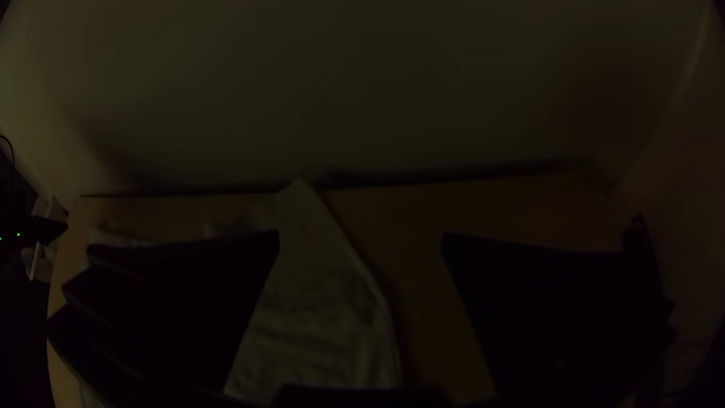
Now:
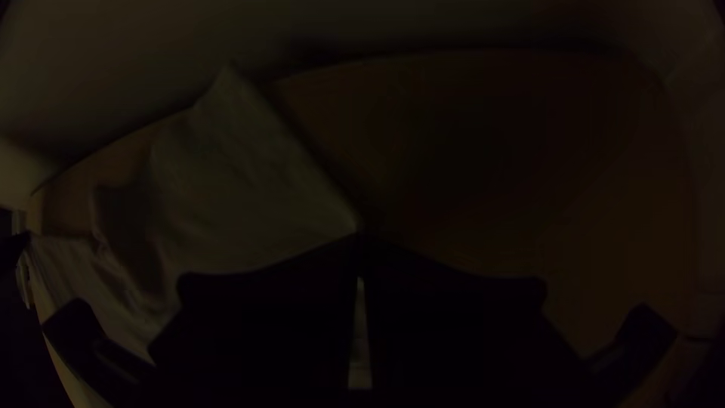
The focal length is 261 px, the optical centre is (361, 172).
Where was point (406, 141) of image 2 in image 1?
[397, 227]
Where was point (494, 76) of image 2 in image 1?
[445, 199]
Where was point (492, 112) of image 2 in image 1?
[440, 216]
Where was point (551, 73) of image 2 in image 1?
[482, 194]
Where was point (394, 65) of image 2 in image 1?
[397, 192]
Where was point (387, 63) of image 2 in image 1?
[394, 191]
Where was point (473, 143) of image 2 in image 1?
[428, 230]
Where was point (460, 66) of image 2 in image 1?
[429, 194]
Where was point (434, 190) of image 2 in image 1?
[406, 248]
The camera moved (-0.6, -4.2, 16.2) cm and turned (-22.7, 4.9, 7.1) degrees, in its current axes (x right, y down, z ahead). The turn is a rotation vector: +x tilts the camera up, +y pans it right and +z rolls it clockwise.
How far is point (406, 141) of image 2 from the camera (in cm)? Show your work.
Match in image 1: (397, 227)
Lens distortion: small
Without the rotation = (397, 227) rotated by (22.7, -4.9, -7.1) degrees = (374, 119)
Shift in x = 374 − 406 = -32 px
Pixels from centre = 374 − 361 = 13 px
Depth = (focal length × move right − pixels from centre × move ahead) ÷ shift = (261 × (-0.6) − 13 × 16.2) ÷ (-32) = (-156.6 − 210.6) ÷ (-32) = -367.2 ÷ (-32) = 11.5 cm
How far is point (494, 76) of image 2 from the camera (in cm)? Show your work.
Match in image 1: (445, 199)
Lens distortion: too large to triangulate
Depth by eye ≈ 12.7 cm
